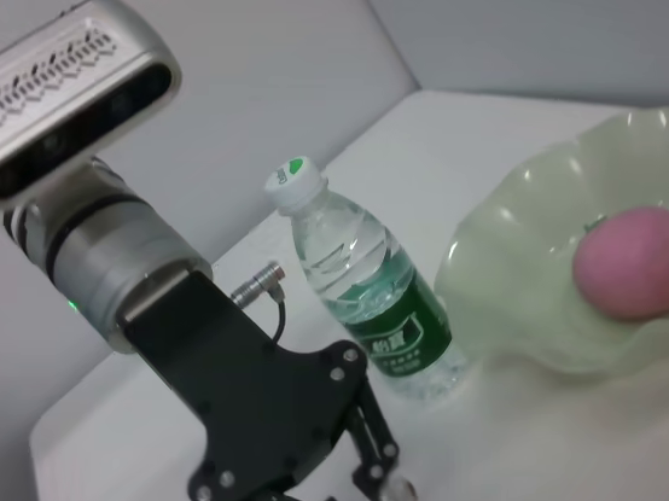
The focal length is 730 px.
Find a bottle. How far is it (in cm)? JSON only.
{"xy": [362, 290], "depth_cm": 42.5}
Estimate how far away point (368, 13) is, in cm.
83.5
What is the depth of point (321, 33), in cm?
82.3
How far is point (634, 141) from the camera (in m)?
0.480
